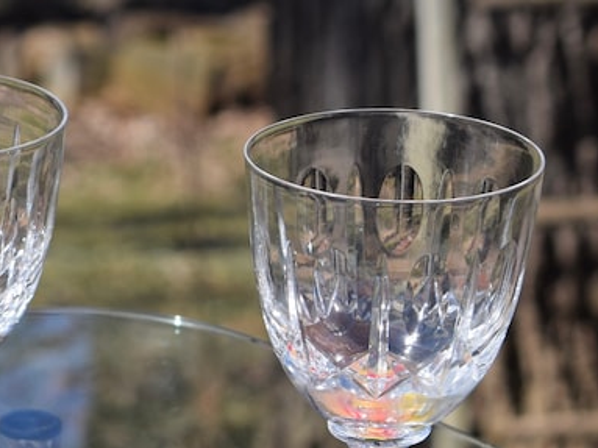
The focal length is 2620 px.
- What would a ruler say the glass rim at (394, 111) is, lengthwise? Answer in inches. No need to be exact.
- 3 inches
